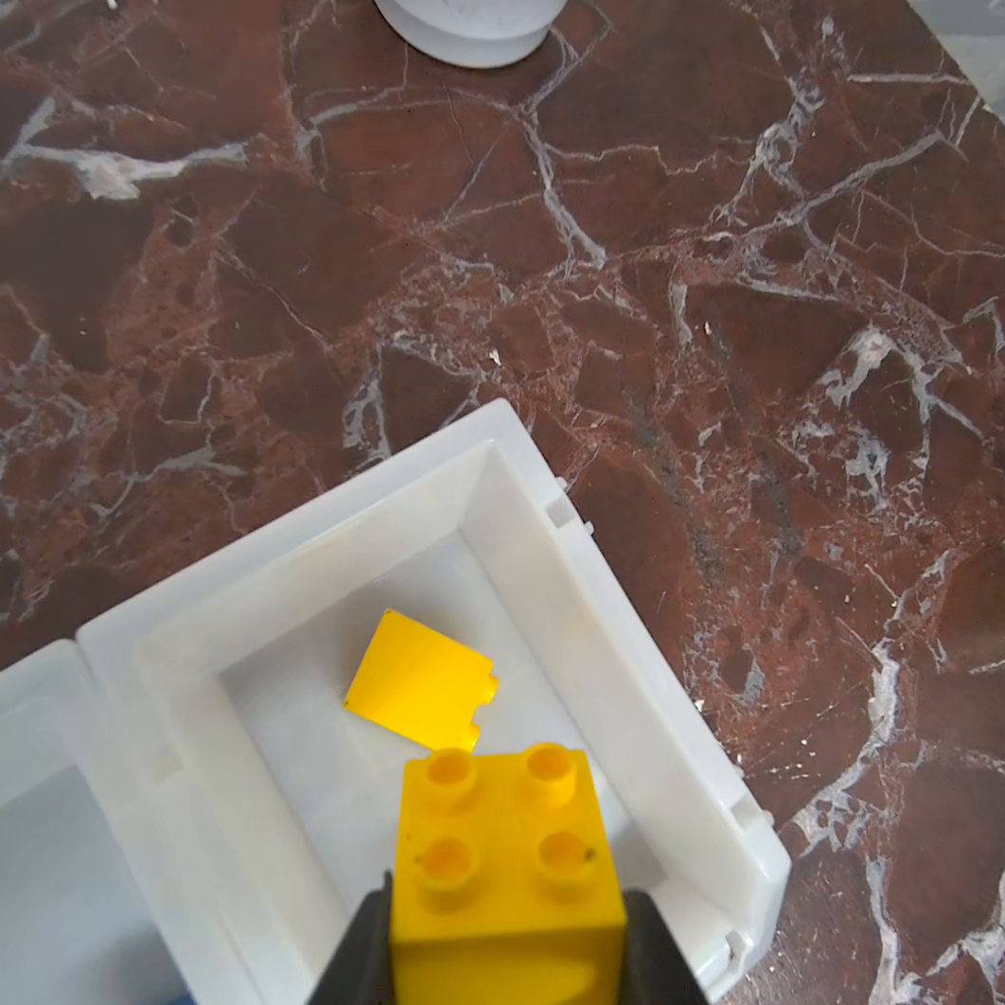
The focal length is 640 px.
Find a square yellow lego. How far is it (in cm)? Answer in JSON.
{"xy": [506, 900], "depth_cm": 8.6}
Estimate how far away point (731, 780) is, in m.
0.169
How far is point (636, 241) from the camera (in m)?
0.299
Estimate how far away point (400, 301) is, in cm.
26.8
